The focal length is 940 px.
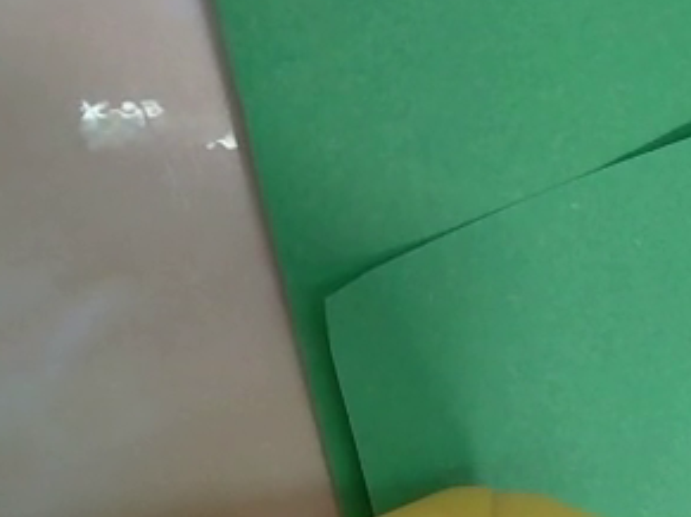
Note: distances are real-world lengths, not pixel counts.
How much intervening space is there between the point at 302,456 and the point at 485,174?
0.032 metres

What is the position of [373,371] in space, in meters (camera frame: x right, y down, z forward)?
(0.003, 0.011, 0.089)

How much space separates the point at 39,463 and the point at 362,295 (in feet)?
0.098

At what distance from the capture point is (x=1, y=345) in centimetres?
7.7

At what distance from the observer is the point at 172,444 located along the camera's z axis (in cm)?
8.4

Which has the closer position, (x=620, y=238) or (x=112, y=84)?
(x=112, y=84)

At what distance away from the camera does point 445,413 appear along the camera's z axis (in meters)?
0.093

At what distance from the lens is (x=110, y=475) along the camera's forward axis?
0.270 feet

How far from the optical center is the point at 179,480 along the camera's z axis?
3.34 inches

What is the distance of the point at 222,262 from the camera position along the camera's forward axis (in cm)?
8.3

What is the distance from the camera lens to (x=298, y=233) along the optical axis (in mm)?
85

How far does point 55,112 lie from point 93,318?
0.66 inches

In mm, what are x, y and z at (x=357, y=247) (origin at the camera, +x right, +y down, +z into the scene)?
(1, -1, 87)

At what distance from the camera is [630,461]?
0.342 feet

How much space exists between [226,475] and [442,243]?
0.029 m

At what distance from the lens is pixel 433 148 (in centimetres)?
8.9

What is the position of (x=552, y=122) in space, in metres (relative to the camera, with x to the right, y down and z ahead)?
(0.021, -0.014, 0.094)

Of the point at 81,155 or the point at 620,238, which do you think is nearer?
the point at 81,155

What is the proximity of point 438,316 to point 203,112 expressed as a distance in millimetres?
30
